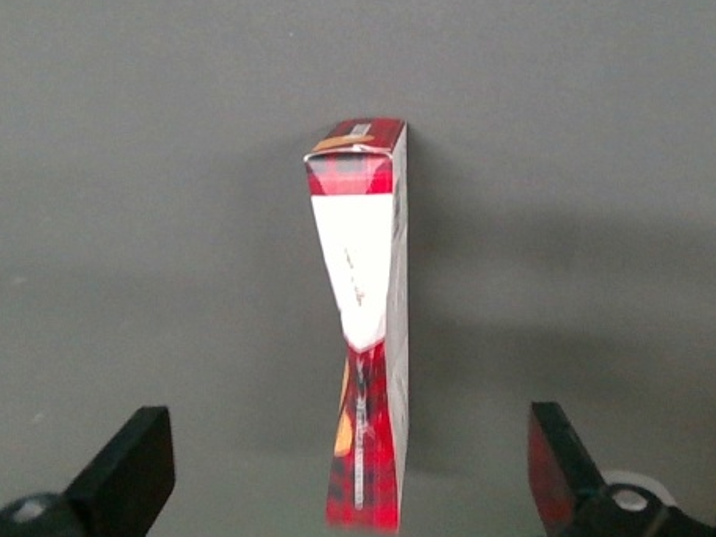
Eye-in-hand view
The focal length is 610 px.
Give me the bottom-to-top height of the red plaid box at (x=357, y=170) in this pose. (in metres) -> About 0.127 m.
